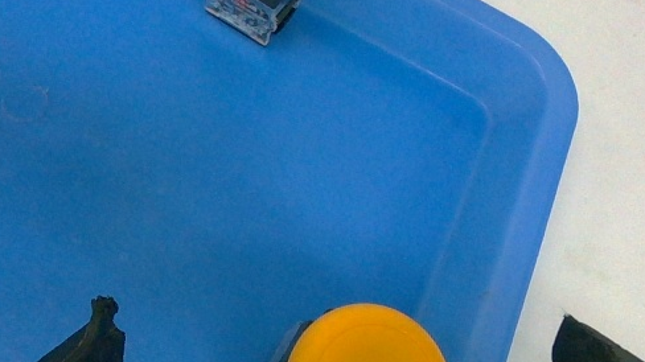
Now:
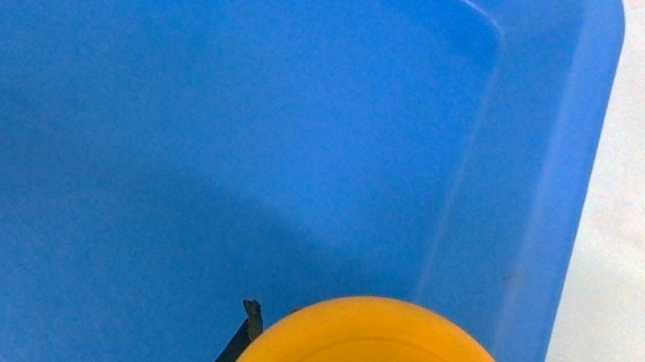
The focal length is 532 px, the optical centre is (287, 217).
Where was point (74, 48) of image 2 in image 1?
[175, 133]
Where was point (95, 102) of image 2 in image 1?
[190, 171]
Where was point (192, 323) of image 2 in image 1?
[257, 326]
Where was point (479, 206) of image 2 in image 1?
[467, 245]
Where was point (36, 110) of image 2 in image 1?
[151, 177]
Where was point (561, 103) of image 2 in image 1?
[526, 169]
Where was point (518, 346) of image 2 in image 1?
[489, 344]
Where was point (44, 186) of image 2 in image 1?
[156, 229]
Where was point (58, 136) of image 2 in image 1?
[166, 195]
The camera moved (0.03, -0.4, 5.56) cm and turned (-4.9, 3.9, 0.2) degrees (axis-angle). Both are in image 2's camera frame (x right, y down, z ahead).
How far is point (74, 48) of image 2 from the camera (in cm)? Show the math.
In image 1: (175, 133)
Lens distortion: small
Without the rotation = (175, 133) rotated by (4.9, -3.9, -0.2) degrees = (134, 84)
Disparity in x = 134 - 74 = 60 px
Pixels from centre = 134 - 287 = -153 px
Depth = (focal length · move right - pixels from centre · move ahead) / disparity = (532 · 0.03 - (-153) · 5.56) / 60 = (15.96 - (-850.68)) / 60 = 866.64 / 60 = 14.4 cm
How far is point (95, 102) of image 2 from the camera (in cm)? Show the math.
In image 1: (190, 171)
Lens distortion: small
Without the rotation = (190, 171) rotated by (4.9, -3.9, -0.2) degrees = (150, 124)
Disparity in x = 150 - 95 = 55 px
Pixels from centre = 150 - 287 = -137 px
Depth = (focal length · move right - pixels from centre · move ahead) / disparity = (532 · 0.03 - (-137) · 5.56) / 55 = (15.96 - (-761.72)) / 55 = 777.68 / 55 = 14.1 cm
